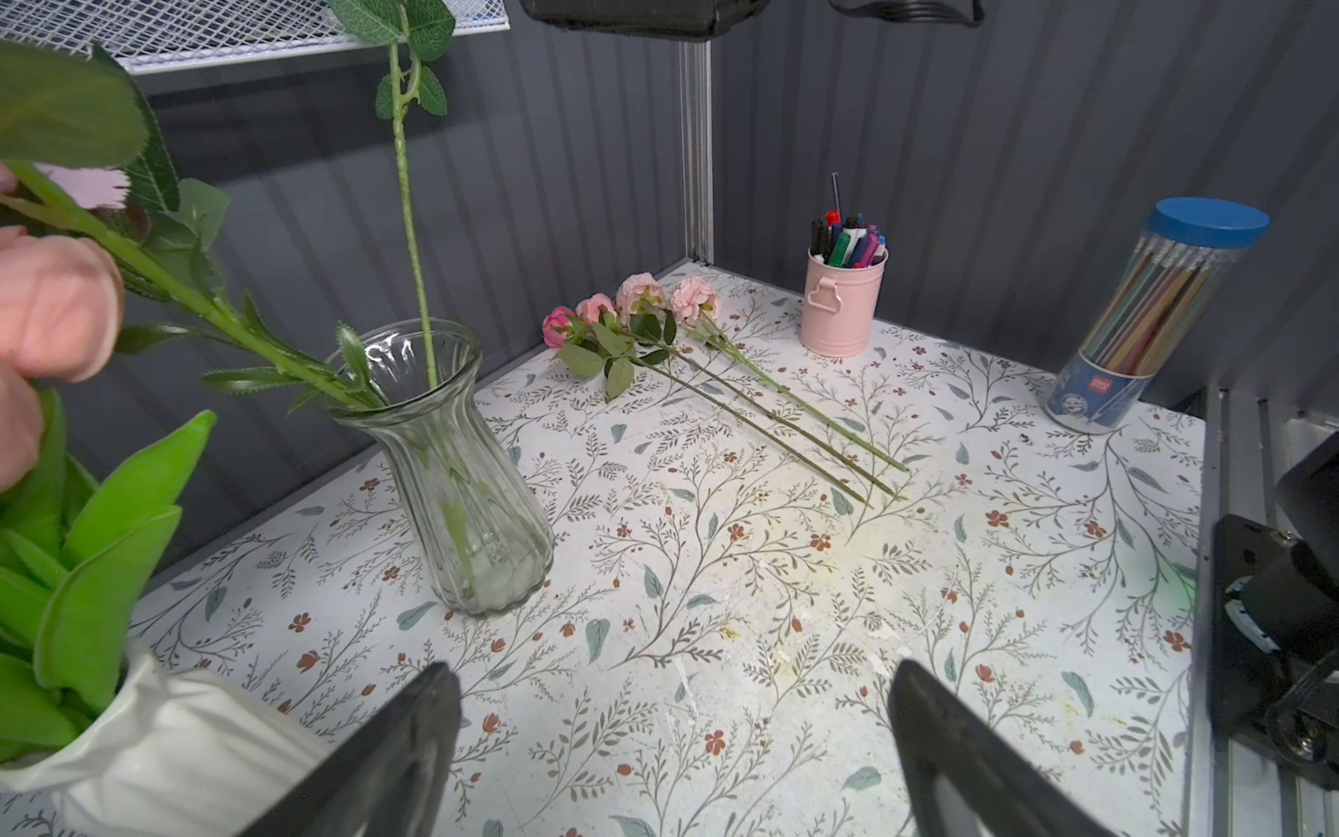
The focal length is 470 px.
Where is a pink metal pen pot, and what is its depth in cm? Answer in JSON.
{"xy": [839, 289], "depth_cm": 55.9}
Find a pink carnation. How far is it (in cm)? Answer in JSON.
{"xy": [694, 300], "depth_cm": 66.9}
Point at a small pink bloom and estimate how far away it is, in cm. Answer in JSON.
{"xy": [588, 309], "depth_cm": 65.1}
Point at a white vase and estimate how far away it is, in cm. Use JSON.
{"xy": [183, 762], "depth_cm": 20.1}
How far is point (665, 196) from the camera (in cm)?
80.6
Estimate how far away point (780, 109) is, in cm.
68.9
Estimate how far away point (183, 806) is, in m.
0.203
